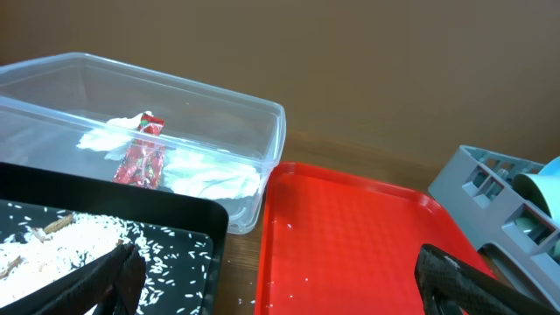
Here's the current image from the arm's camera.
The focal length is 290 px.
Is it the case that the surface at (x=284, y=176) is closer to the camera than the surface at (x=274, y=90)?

Yes

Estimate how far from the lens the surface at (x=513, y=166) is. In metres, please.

About 0.535 m from the camera.

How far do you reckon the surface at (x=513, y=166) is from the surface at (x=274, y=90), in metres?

0.485 m or so.

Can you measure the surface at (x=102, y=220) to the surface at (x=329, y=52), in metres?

I'd say 0.467 m.

